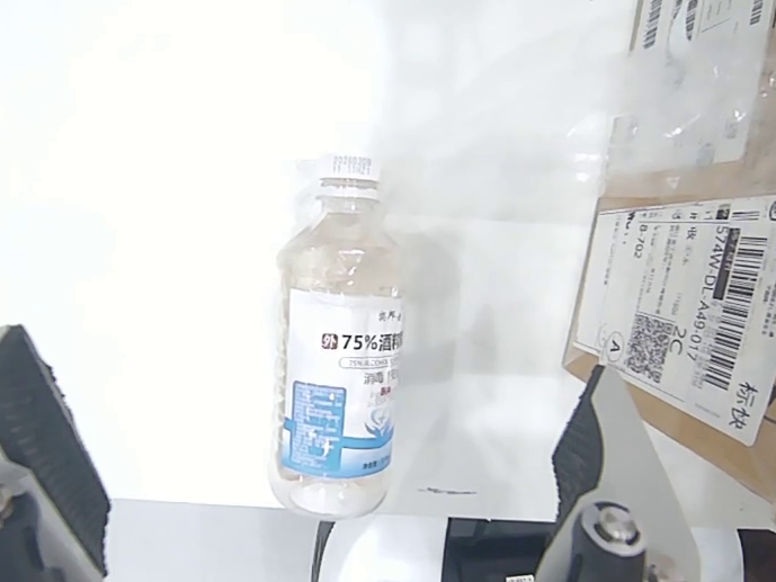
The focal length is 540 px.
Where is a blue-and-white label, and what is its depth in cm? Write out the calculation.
Position in the image: (341, 354)
Edge pixels: (332, 478), (348, 296)
Apparent size = sqrt((348 - 332)^2 + (478 - 296)^2) = 183 px
Physical size ≈ 8.9 cm
Depth = focal length * physical size / apparent size = 540 * 8.9 / 183 = 26.3 cm
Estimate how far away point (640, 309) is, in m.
0.236
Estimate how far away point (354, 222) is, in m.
0.257
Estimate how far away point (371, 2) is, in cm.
27.0
